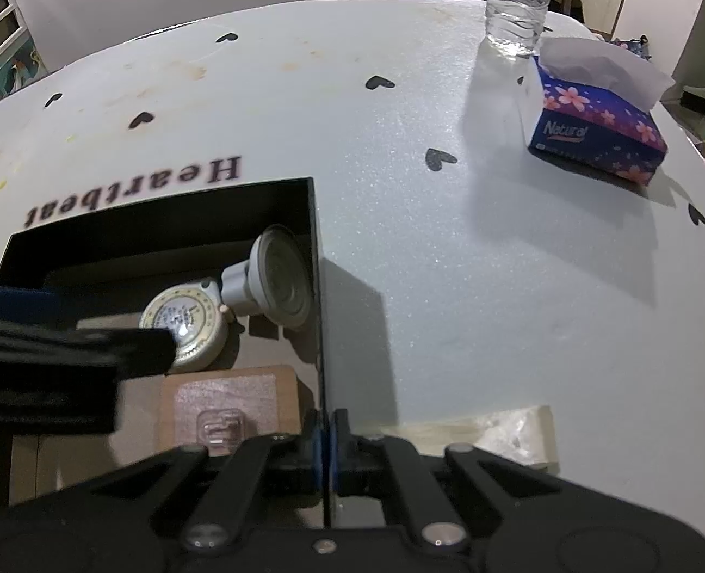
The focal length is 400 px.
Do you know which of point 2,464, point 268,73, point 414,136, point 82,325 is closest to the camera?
point 2,464

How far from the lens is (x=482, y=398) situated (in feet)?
0.672

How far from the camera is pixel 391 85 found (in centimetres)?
34.7

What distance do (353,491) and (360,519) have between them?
0.092 m

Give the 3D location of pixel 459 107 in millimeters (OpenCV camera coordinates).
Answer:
(97, -161, 330)

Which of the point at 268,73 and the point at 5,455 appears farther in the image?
the point at 268,73

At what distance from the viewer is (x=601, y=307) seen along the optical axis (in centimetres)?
23.0

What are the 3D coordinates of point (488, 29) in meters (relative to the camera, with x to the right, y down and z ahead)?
(0.164, -0.307, 0.392)

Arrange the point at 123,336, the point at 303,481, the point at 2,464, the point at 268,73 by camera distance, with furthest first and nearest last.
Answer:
1. the point at 268,73
2. the point at 2,464
3. the point at 123,336
4. the point at 303,481

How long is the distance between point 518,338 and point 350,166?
16.9 cm

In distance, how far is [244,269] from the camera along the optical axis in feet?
0.684

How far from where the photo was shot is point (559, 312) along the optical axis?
229mm

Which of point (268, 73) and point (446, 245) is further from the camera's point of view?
point (268, 73)

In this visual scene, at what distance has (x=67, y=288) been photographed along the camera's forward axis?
239mm

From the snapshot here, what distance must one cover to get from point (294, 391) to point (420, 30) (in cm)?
43.8

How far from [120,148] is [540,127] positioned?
0.366 meters

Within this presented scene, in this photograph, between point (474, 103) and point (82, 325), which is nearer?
point (82, 325)

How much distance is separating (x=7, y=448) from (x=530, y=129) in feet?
1.425

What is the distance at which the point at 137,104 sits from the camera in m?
0.361

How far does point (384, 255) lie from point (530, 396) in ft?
0.399

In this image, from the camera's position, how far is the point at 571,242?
0.255 m

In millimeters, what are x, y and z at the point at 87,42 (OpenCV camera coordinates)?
(-782, -770, 870)

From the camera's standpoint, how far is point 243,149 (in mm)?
307
